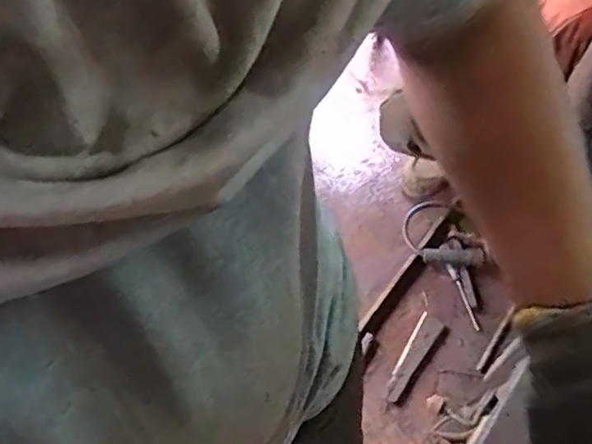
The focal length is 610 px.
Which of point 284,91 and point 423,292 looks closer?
point 284,91

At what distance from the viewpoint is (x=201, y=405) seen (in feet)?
0.99

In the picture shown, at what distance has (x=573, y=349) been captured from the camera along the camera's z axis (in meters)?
0.34

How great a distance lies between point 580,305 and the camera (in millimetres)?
332

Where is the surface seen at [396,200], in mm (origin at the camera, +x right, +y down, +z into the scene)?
(250, -54, 1503)

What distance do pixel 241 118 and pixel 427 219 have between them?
4.109ft

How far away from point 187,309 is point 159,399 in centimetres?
5.3

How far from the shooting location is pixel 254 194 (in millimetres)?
253

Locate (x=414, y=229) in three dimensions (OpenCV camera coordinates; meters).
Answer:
(0.274, 0.018, 1.396)

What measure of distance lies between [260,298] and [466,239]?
1152 millimetres

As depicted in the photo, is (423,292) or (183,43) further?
(423,292)

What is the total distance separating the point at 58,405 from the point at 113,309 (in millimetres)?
50

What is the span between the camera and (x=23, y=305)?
214 mm

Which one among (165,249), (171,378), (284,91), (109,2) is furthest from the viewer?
(171,378)

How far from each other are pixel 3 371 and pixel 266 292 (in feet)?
0.40

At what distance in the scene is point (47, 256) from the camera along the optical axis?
0.17 meters

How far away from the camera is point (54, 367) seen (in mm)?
236

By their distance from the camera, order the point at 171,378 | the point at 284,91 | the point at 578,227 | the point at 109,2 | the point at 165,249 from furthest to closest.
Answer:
the point at 578,227
the point at 171,378
the point at 165,249
the point at 284,91
the point at 109,2

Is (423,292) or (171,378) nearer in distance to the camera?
(171,378)

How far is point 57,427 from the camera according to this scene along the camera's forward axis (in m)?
0.26

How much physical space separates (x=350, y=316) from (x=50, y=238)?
15.03 inches

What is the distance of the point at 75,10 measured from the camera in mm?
166

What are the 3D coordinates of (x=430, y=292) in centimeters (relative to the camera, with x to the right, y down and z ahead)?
(29.9, 15.6, 134.8)
